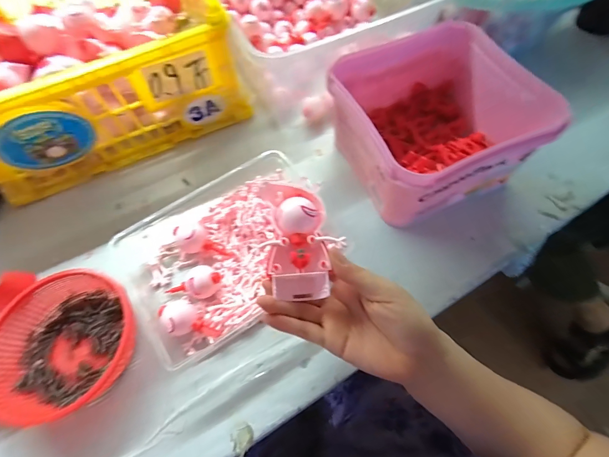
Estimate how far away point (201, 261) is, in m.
0.341
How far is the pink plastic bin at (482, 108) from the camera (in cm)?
37.6
